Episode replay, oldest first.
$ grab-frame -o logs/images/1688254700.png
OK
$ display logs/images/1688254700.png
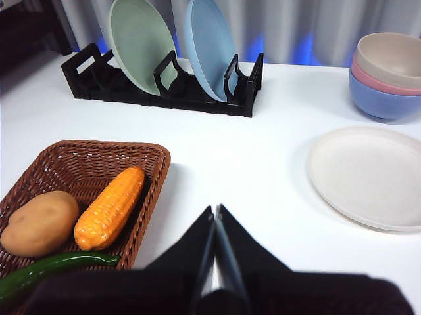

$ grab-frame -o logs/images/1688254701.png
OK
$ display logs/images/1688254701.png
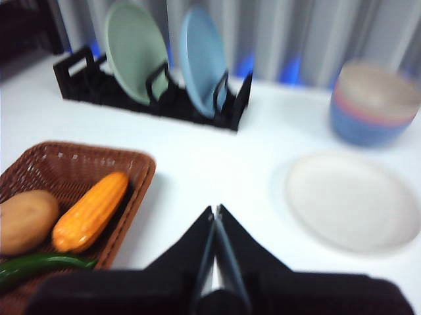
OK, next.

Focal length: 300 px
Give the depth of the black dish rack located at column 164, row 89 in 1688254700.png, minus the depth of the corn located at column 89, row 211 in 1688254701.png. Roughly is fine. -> 25 cm
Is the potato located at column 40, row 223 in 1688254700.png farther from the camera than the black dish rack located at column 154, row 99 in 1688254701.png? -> No
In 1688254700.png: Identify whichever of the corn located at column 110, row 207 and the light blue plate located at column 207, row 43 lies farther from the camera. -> The light blue plate
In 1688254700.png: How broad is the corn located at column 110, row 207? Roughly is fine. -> 5 cm
